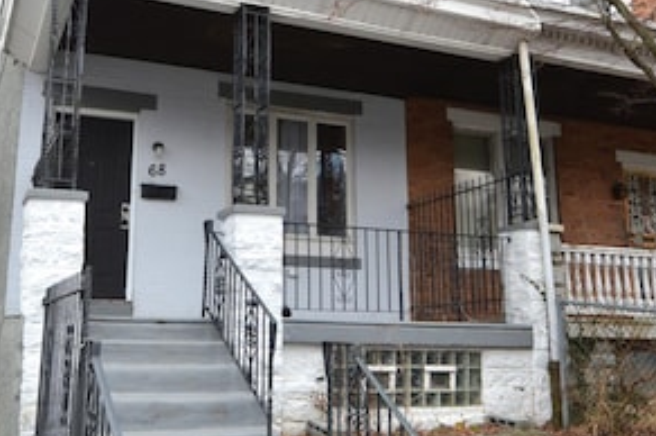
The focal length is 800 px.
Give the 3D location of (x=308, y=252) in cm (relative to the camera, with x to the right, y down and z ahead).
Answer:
(-25, 41, 992)

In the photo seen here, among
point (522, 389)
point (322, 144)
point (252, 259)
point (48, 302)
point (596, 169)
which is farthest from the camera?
point (596, 169)

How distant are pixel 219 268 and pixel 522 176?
3744 millimetres

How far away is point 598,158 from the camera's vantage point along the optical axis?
12.6m

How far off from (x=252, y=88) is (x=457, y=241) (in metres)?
3.60

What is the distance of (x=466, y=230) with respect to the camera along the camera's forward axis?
1142 cm

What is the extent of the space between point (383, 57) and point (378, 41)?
24.0 inches

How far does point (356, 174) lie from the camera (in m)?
10.5

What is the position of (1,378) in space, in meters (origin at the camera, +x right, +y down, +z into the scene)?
(-3.02, 1.48, 7.35)

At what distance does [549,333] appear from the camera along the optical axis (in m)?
8.62

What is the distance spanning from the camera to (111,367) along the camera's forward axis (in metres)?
5.93

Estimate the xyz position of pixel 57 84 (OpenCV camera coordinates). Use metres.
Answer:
(-2.56, -1.27, 7.35)

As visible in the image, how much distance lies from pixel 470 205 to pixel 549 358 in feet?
11.1

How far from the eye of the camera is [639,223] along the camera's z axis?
1296 cm

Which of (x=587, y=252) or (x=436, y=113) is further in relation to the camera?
(x=436, y=113)

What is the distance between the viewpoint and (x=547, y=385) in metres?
8.57

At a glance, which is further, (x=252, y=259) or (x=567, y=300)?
(x=567, y=300)

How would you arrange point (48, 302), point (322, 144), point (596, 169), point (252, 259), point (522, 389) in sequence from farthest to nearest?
1. point (596, 169)
2. point (322, 144)
3. point (522, 389)
4. point (252, 259)
5. point (48, 302)

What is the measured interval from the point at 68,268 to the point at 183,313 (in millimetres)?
2941

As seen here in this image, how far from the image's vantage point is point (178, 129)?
9484mm

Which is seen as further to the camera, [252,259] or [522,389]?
[522,389]

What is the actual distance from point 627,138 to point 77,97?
9.24 m

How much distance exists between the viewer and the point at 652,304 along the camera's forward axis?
32.7 ft
